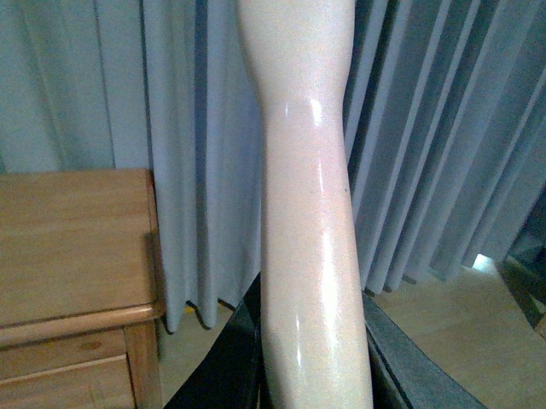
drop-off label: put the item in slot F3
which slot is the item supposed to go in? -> slot F3
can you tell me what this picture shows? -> a smooth, pale beige, rounded object stands upright close to the camera, with a wooden cabinet and long bluish curtains behind it.
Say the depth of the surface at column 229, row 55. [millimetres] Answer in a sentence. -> It's roughly 655 millimeters from the lens.
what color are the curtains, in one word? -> blue
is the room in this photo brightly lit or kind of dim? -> it's kind of dim, with soft light coming through the curtains.
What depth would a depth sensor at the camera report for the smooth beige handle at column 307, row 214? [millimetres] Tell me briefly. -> About 78 millimeters.
